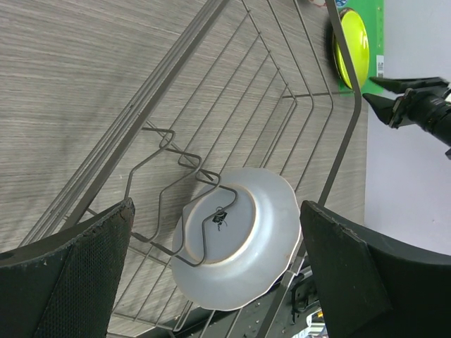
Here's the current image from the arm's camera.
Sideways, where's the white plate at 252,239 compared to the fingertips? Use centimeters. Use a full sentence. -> Measured left/right from the fingertips, the white plate at 252,239 sits 2.5 centimeters to the right.
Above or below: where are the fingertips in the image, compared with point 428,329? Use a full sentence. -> In the image, the fingertips are above point 428,329.
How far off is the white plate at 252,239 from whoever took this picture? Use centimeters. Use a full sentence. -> The white plate at 252,239 has a depth from the camera of 22.5 centimeters.
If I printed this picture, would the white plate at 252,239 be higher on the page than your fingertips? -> No.
